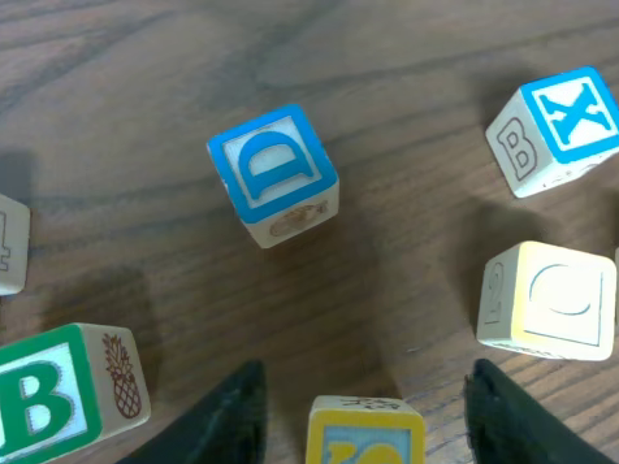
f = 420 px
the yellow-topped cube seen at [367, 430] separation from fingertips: 2 centimetres
